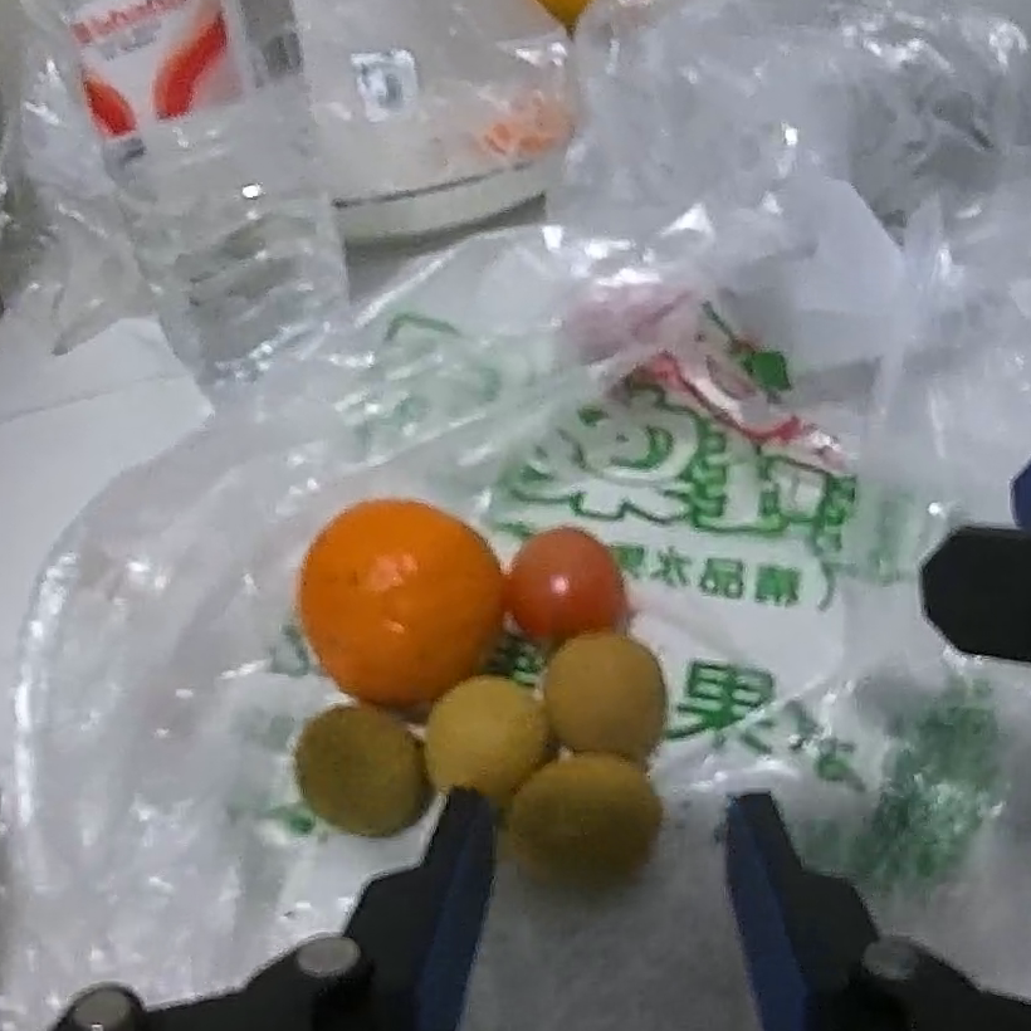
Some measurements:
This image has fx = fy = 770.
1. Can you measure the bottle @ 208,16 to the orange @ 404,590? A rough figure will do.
0.17 m
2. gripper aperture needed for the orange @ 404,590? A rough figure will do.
0.04 m
